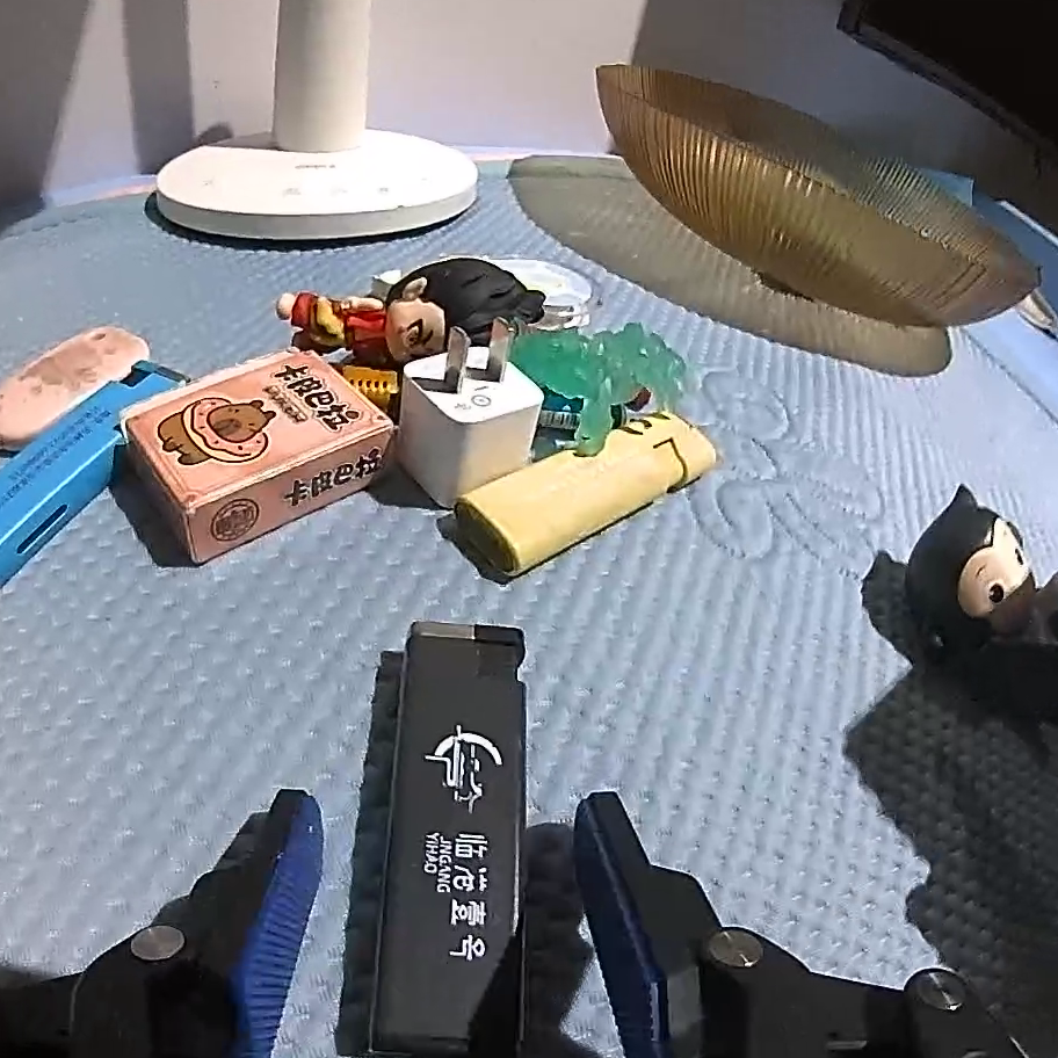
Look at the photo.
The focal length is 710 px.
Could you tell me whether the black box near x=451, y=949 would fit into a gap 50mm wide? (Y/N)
Y

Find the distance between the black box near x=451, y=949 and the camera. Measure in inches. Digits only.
4.0

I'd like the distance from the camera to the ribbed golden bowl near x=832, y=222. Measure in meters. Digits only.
0.216

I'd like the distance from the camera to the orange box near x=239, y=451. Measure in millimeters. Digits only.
151

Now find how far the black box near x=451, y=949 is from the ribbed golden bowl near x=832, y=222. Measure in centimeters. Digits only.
28.4

